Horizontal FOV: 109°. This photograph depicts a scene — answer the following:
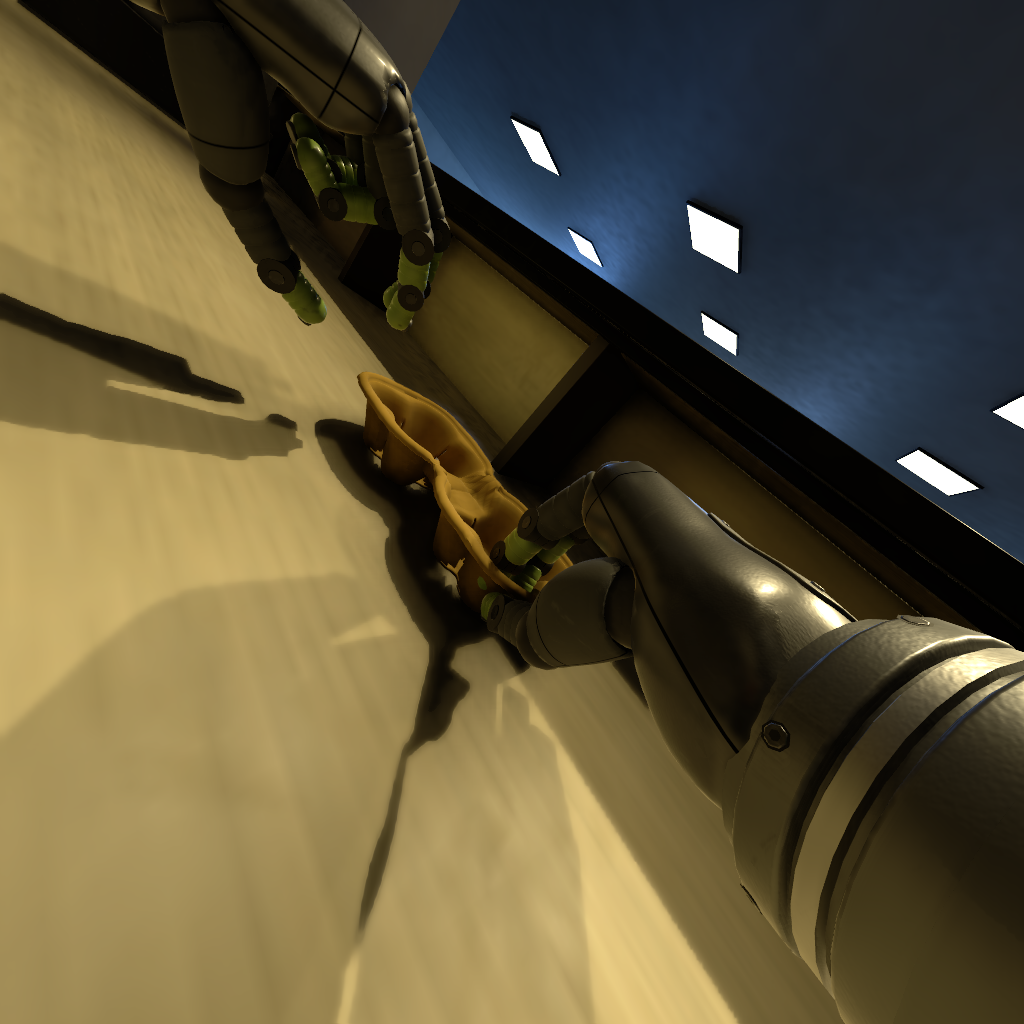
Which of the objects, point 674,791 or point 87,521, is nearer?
point 87,521

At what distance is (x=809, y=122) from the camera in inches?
79.30

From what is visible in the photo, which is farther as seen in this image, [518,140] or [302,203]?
[518,140]

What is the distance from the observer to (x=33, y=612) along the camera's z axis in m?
0.089

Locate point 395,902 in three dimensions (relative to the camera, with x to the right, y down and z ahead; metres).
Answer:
(-0.030, 0.102, 0.095)

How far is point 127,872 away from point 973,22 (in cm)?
286.2

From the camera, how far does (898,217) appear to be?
206.7 centimetres

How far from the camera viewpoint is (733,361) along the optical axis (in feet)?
17.641

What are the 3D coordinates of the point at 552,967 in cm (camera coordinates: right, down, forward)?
(1.2, 13.5, 10.8)

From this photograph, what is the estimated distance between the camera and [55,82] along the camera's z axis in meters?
0.390

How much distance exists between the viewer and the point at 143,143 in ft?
1.462

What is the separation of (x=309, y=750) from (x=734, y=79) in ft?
11.678

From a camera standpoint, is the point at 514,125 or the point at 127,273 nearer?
the point at 127,273

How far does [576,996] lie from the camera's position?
0.350 ft

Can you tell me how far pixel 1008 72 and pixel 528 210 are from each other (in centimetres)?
690.3

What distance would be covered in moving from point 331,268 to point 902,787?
34.89 inches

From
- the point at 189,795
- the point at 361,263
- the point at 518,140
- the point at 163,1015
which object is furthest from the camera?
the point at 518,140

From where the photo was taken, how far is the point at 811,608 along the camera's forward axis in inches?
2.71

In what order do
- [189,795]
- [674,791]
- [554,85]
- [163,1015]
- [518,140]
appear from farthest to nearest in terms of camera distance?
[518,140] → [554,85] → [674,791] → [189,795] → [163,1015]

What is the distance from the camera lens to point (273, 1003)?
0.072m

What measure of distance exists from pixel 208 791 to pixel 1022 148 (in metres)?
3.021

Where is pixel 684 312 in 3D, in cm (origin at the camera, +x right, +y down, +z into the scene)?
(249.7, -288.7, 527.2)

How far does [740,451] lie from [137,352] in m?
0.443
